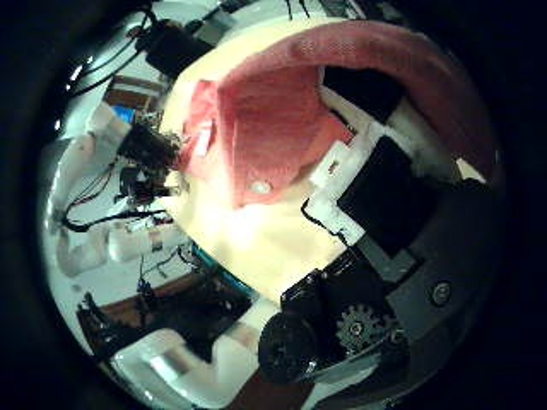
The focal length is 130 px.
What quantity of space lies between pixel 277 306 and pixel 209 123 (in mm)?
469

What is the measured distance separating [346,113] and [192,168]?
1.246 feet

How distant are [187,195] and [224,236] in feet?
0.677

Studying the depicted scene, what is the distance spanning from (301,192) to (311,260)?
0.119 meters

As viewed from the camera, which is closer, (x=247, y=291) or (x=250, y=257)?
(x=250, y=257)

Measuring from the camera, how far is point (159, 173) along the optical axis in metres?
0.285

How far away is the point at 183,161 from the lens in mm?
343

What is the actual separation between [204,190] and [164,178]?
135 millimetres

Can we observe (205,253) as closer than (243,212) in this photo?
No

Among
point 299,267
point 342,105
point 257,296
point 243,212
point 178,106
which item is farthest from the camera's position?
point 178,106

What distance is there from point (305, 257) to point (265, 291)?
0.137 m

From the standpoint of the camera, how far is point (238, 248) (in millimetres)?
284

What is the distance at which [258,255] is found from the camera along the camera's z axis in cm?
25.7

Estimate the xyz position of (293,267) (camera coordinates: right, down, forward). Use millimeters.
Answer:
(43, 122, 222)

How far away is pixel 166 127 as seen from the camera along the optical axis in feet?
1.585

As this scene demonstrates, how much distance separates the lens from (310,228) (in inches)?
7.99

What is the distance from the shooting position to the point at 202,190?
1.090ft

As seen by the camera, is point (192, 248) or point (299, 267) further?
point (192, 248)

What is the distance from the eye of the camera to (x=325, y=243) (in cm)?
19.2

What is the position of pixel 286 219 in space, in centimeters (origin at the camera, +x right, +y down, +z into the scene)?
(2.8, 3.1, 22.2)

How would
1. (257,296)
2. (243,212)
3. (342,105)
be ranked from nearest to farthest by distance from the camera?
(342,105) < (243,212) < (257,296)

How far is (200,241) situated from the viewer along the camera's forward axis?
36.2 cm

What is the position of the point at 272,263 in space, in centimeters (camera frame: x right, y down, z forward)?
(0.5, 12.5, 24.3)
